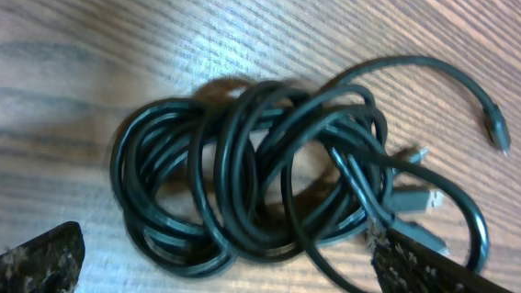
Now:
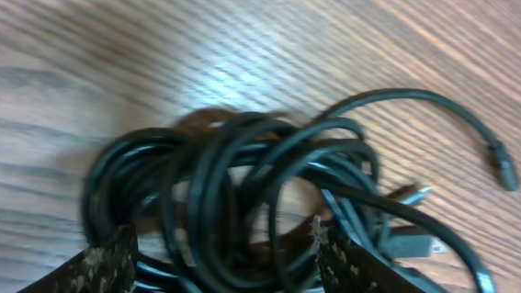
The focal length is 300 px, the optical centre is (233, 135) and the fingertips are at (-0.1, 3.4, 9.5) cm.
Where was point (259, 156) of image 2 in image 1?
[276, 122]
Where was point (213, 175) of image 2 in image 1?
[240, 139]
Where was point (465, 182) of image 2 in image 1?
[460, 143]
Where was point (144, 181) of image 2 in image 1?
[168, 148]
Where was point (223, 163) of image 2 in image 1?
[248, 128]
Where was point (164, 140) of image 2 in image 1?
[184, 109]
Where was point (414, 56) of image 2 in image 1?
[419, 23]
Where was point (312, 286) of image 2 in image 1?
[324, 237]
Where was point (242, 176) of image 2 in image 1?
[259, 141]
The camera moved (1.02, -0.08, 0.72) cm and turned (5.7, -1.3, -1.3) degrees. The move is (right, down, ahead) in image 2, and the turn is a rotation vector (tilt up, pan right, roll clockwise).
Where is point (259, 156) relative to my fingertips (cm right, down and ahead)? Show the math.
Same point in image 1: (276, 122)
Lens distortion: small
With the camera's turn undone = (276, 122) rotated by (-5.7, 1.3, 1.3) degrees = (283, 153)
Shift in x = 283 - 259 = 24 px
Pixels from centre = 283 - 233 = 50 px
Depth = (focal length * move right - pixels from centre * move ahead) / shift = (300 * 1.02 - 50 * 0.72) / 24 = (306 - 36) / 24 = 270 / 24 = 11.2 cm
Right of the camera = (x - centre x) * depth / focal length = (259 - 233) * 11.2 / 300 = 1.0 cm
Down from the camera = (y - centre y) * depth / focal length = (156 - 135) * 11.2 / 300 = 0.8 cm
From the fingertips = (right, down, depth) - fingertips = (1.0, 0.8, 11.2) - (-0.1, 3.4, 9.5) = (1.1, -2.6, 1.7) cm
Would the fingertips close on that exact spot? no
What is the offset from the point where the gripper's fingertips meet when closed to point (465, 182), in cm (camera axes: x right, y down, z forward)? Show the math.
Same point in image 1: (460, 143)
Lens distortion: small
With the camera's turn undone = (460, 143) rotated by (-5.7, 1.3, 1.3) degrees = (472, 179)
Shift in x = 472 - 465 = 7 px, too small to triangulate
Depth by eye ≈ 17.0 cm
Right of the camera ≈ 13.3 cm
Down from the camera ≈ 2.7 cm
From the fingertips = (right, down, depth) - fingertips = (13.3, 2.7, 17.0) - (-0.1, 3.4, 9.5) = (13.4, -0.7, 7.5) cm
Would the fingertips close on that exact spot? no
